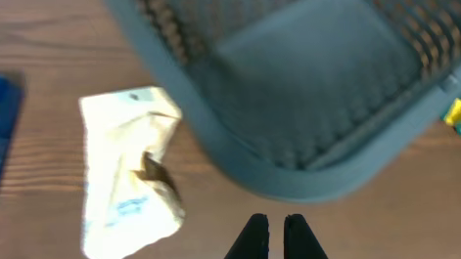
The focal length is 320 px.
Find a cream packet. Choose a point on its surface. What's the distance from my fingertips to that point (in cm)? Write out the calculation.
Where the fingertips would meet: pixel (273, 230), depth ≈ 9.5 cm
Cream packet: pixel (129, 171), depth ≈ 38.8 cm
Forward = object depth - fingertip depth = 38.8 - 9.5 = 29.3 cm
Right of the fingertips ≈ -18.0 cm
Down from the fingertips ≈ 3.2 cm
Total distance = √(forward² + right² + down²) = √(29.3² + (-18.0)² + 3.2²) = 34.5 cm
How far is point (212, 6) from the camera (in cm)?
43.1
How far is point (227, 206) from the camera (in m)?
0.439
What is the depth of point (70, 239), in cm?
39.8
